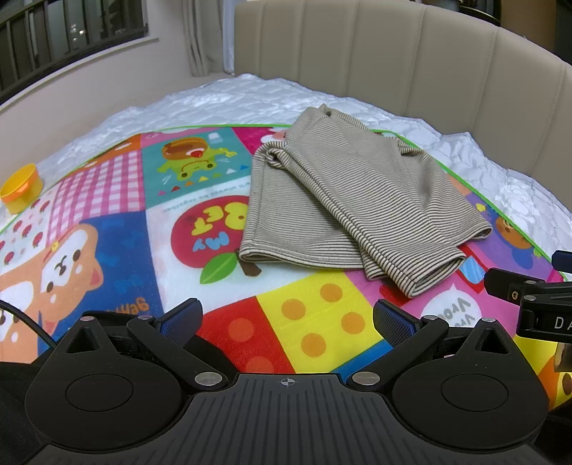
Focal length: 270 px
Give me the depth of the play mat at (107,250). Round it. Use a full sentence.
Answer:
From the viewpoint of this photo, the play mat at (107,250) is 0.27m away.
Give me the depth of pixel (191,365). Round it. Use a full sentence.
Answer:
From the viewpoint of this photo, pixel (191,365) is 0.07m away.
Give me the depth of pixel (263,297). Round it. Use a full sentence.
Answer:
From the viewpoint of this photo, pixel (263,297) is 0.25m away.
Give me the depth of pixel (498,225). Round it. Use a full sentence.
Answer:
From the viewpoint of this photo, pixel (498,225) is 0.31m away.
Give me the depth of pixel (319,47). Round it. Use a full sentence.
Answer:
From the viewpoint of this photo, pixel (319,47) is 0.64m away.
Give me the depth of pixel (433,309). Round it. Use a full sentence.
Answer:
From the viewpoint of this photo, pixel (433,309) is 0.24m away.
